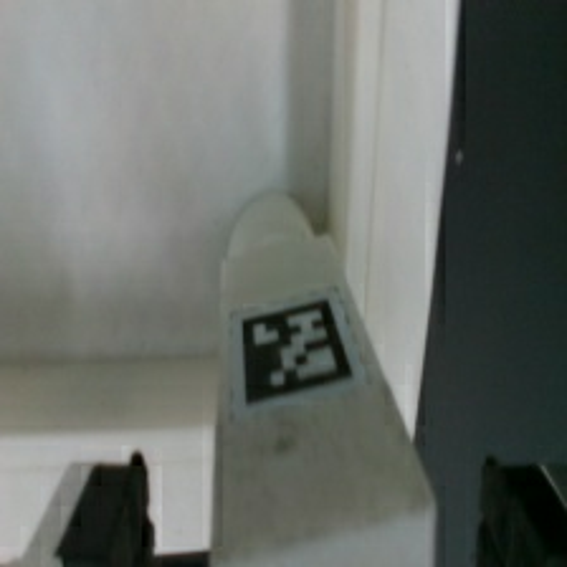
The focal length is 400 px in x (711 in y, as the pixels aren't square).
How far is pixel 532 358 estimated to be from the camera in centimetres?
16.7

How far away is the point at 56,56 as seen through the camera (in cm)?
11.7

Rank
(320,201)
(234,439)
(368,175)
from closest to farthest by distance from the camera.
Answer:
(234,439) → (368,175) → (320,201)

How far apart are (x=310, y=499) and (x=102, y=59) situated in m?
0.101

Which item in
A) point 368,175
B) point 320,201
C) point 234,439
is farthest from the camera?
point 320,201

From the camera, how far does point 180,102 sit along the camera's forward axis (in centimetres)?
12.4

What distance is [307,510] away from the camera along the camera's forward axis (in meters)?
0.056

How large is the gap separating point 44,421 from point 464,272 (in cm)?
14.5

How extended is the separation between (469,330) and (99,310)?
0.138 meters

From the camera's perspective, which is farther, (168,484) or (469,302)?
(469,302)

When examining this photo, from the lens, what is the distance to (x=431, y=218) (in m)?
0.112

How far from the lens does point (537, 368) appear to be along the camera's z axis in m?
0.169

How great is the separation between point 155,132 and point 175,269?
26mm

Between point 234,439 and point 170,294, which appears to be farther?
point 170,294

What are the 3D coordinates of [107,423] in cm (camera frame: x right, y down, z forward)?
(-5.3, 2.4, 11.8)

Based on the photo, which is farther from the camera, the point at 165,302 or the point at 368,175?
the point at 165,302

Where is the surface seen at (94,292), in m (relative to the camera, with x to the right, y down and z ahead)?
(-0.064, 0.002, 0.134)

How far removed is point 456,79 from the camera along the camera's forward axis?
0.448 feet

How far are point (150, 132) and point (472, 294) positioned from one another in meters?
0.122

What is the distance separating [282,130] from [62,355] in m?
0.086

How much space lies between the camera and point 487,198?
0.148 metres

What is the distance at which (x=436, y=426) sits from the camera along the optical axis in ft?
0.552

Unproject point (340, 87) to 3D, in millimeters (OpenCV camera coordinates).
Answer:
(16, -34, 125)
